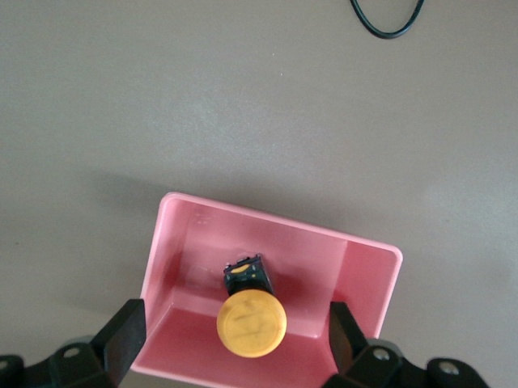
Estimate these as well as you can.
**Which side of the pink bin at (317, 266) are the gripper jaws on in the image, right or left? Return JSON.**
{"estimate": "left"}

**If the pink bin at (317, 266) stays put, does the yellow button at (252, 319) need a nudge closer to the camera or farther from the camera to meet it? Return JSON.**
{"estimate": "farther"}

